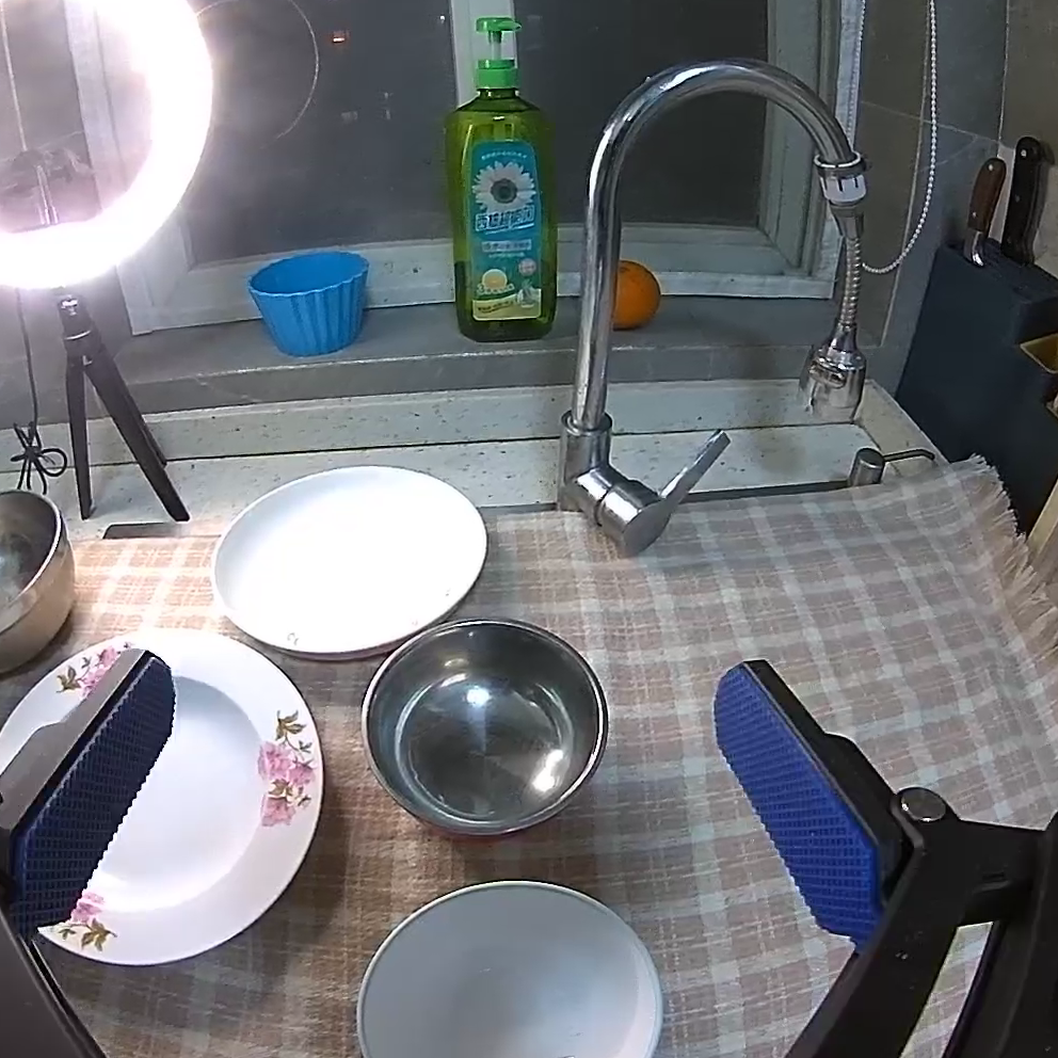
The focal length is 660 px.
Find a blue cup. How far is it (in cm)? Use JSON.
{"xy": [311, 303], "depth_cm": 54.3}
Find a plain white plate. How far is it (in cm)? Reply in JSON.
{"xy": [349, 559], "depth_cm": 45.1}
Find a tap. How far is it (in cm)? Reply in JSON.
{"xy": [600, 261], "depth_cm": 36.7}
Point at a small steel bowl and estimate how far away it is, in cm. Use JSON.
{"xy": [485, 738], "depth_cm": 31.3}
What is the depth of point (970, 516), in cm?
40.4
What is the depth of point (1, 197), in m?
0.385
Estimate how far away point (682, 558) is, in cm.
42.8
